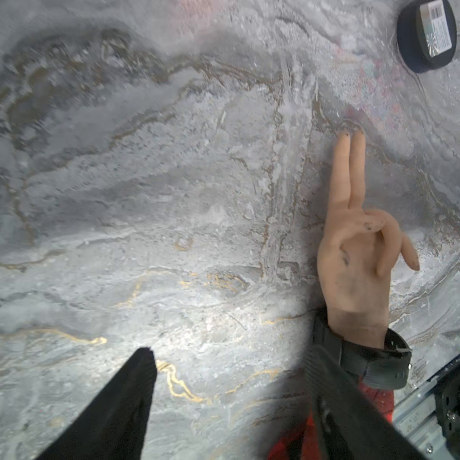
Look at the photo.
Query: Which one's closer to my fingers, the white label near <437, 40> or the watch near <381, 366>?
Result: watch
